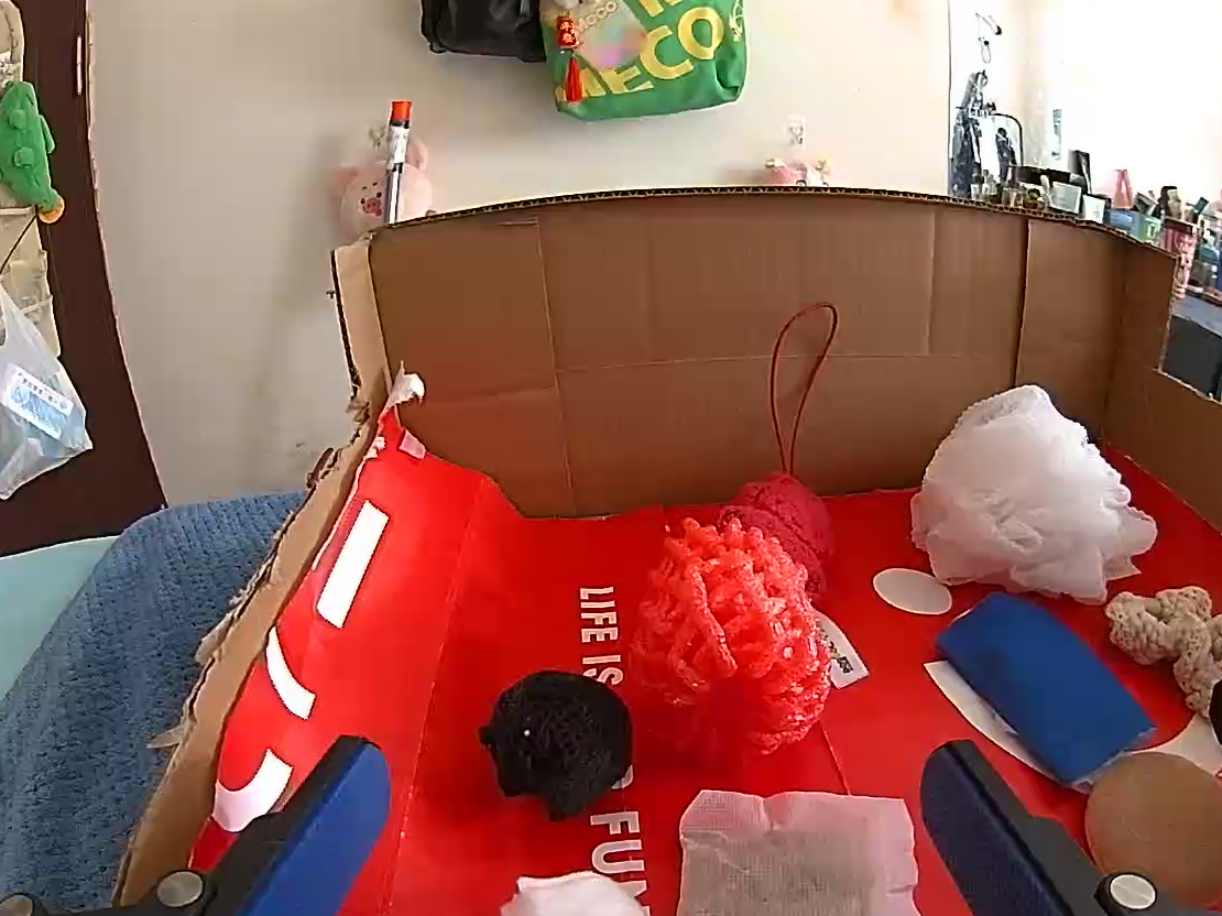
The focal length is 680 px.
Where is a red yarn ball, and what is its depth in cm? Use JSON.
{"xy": [727, 654], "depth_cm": 14.6}
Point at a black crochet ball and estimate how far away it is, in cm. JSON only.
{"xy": [556, 734], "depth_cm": 15.2}
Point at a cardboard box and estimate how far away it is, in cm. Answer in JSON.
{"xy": [587, 347], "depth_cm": 26.2}
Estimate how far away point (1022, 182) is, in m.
1.102
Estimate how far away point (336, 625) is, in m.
0.184
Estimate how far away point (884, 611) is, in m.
0.233
